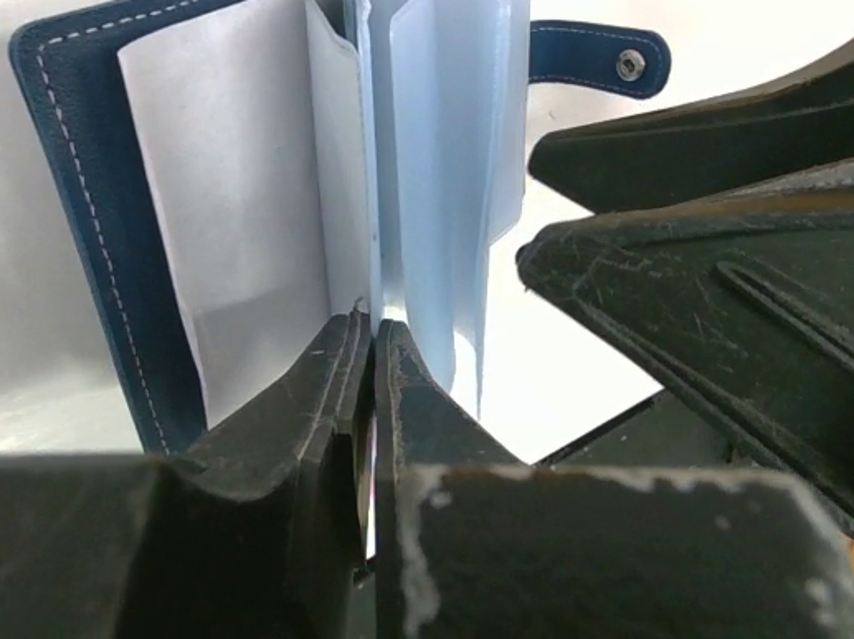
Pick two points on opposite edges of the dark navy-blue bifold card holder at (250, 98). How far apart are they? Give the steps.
Real size ≈ 16.3 cm
Edge pixels: (78, 248), (664, 81)
Apparent size = √((664 − 78)² + (248 − 81)²) = 609 px
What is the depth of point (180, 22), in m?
0.159
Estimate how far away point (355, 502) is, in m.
0.040
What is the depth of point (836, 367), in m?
0.128
